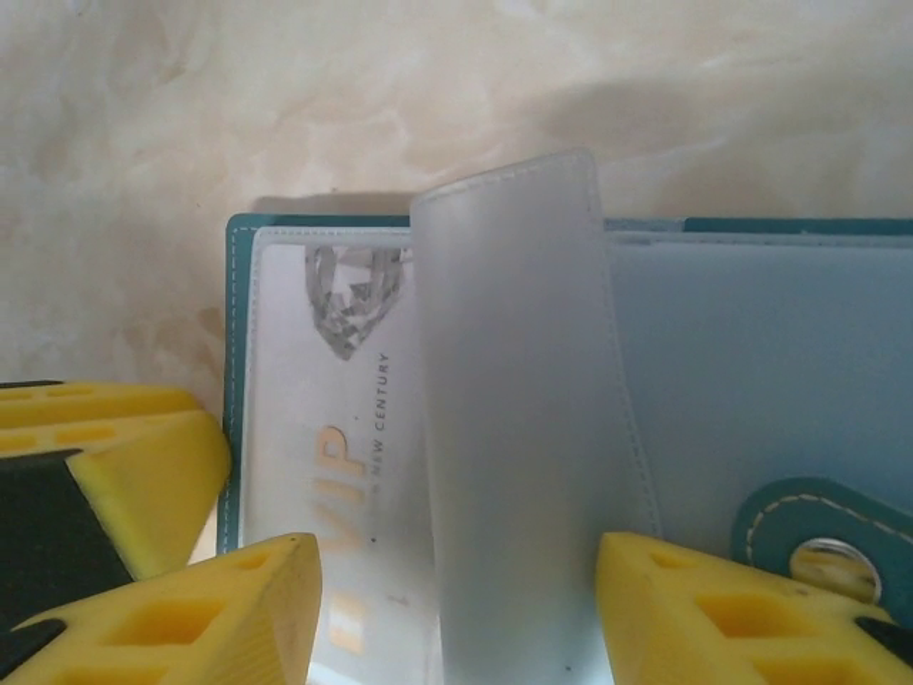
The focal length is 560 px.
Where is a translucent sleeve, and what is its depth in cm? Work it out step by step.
Location: (521, 430)
Edges: (427, 431), (632, 414)
Span in the image = √((632 − 427)² + (431 − 414)²) = 206 px
Physical span ≈ 3.5 cm
Distance = focal length × physical span ÷ span in the image = 560 × 3.5 ÷ 206 = 9.5 cm
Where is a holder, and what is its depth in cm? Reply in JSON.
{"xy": [772, 343], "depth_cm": 8.1}
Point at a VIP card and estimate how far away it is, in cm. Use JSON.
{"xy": [321, 430], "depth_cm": 11.4}
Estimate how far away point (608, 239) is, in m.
0.092
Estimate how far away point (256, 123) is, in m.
0.138
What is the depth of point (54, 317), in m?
0.191
